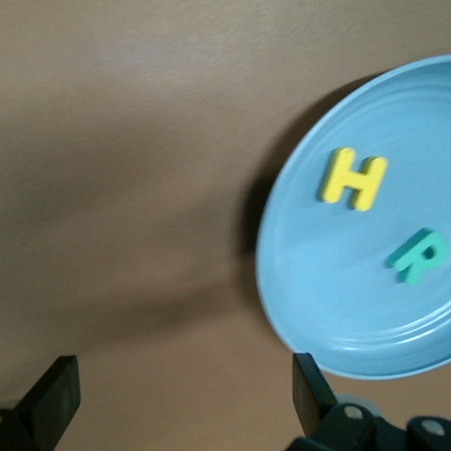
The distance from the camera to the blue plate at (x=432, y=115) is 202 millimeters.
The sideways and vertical offset from the gripper's axis to the blue plate is 136 millimeters right and 117 millimeters up.
